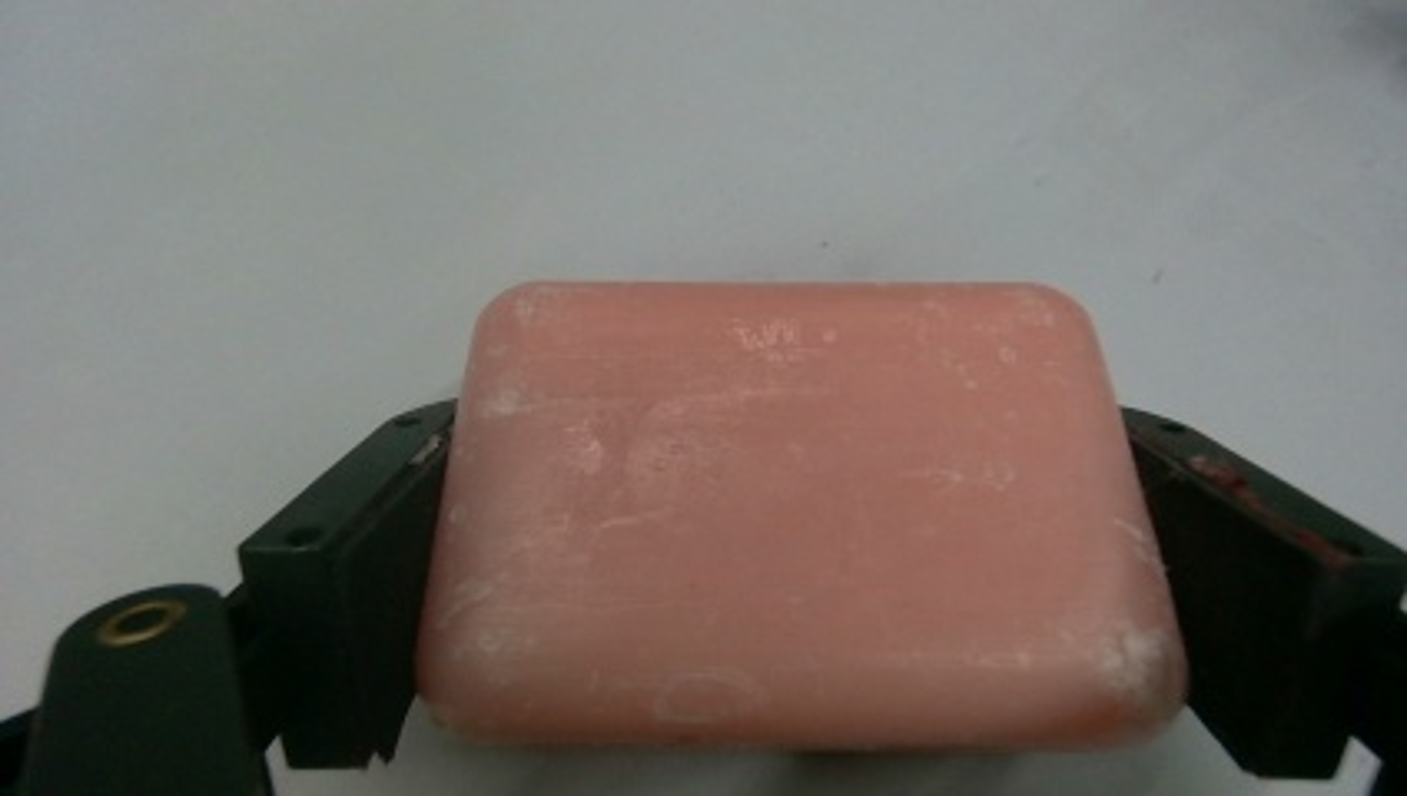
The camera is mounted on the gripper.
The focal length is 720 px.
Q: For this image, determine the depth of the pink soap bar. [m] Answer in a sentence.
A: The scene depth at the pink soap bar is 0.07 m.
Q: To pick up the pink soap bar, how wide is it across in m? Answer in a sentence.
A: A gripper closing on the pink soap bar needs an opening of about 0.05 m.
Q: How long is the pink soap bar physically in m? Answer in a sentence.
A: A ruler laid along the pink soap bar would read about 0.07 m.
